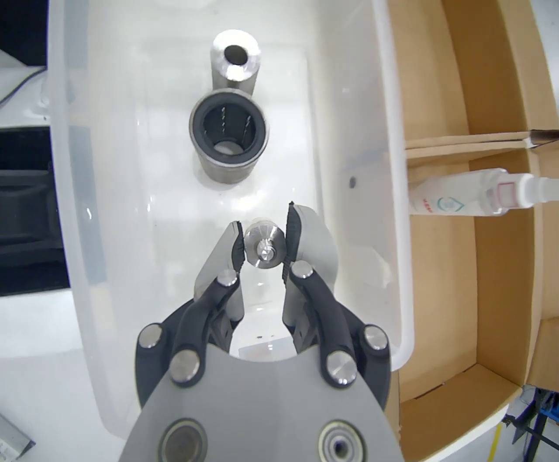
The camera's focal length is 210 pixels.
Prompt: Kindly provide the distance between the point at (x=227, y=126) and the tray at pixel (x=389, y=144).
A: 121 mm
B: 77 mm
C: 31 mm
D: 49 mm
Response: A

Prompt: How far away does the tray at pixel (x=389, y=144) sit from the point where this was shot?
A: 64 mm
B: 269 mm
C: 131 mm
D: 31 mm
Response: C

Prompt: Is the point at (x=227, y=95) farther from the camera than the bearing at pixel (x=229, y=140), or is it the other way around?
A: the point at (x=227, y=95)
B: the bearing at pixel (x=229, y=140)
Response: B

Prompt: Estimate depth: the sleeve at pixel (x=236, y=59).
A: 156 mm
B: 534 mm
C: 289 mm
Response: A

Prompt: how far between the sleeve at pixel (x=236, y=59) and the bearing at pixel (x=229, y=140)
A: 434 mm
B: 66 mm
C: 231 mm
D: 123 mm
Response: B

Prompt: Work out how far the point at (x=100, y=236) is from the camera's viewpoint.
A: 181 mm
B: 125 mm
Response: A

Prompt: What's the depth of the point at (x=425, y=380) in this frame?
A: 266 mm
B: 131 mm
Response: A

